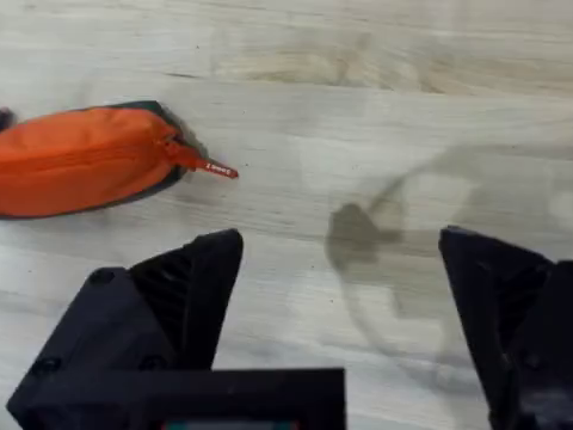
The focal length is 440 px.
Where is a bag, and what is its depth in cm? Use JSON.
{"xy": [82, 160], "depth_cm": 32.3}
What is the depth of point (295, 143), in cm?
38.2
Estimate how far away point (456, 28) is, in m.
0.354
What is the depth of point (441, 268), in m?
0.364
